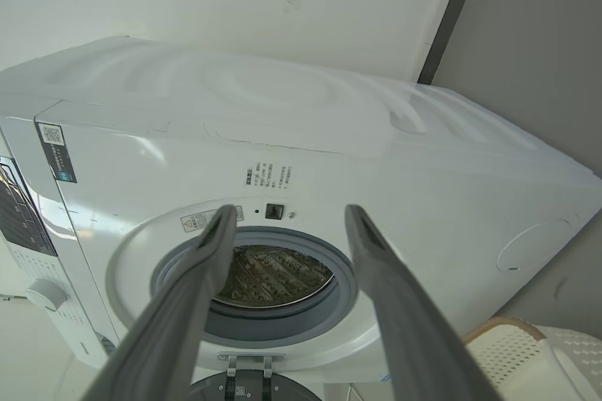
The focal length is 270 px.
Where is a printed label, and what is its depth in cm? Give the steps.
Position in the image: (267, 174)
Opposite edges: (246, 173), (291, 177)
Apparent span = √((291 − 246)² + (177 − 173)²) = 45 px
Actual span ≈ 4.8 cm
Depth = focal length × actual span / apparent span = 270 × 4.8 / 45 = 28.8 cm
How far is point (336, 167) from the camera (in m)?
0.299
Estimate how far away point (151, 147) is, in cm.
27.4
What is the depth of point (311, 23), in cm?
73.1
